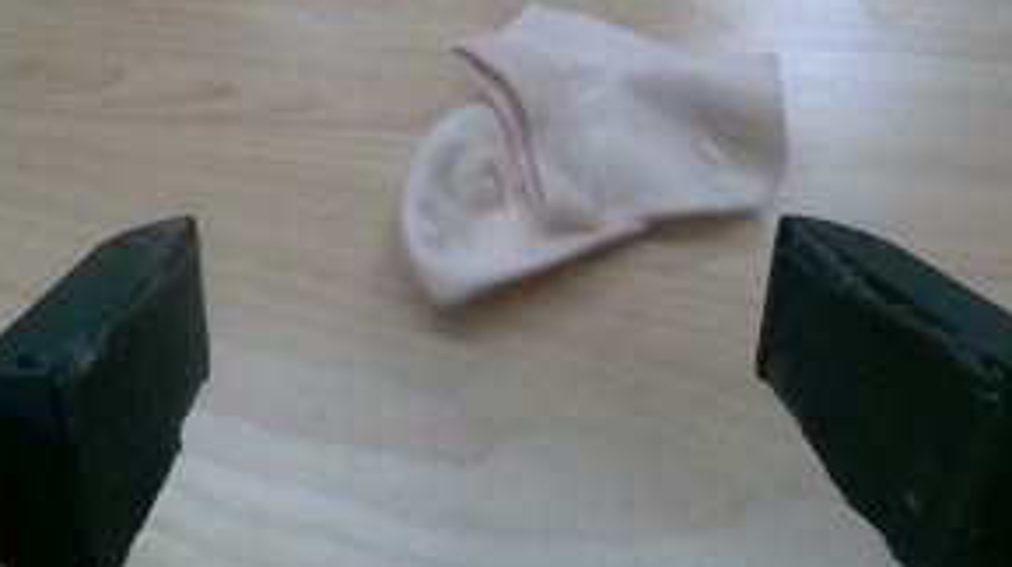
Prompt: Would you mind estimating how wide the pale pink sock located at <611, 134> is? Roughly is fine. Spell it out.
Response: eleven centimetres

Prompt: I'd like the distance from the camera to the pale pink sock located at <611, 134>. Roughly is fine. Spell it out.
Response: twenty-two centimetres

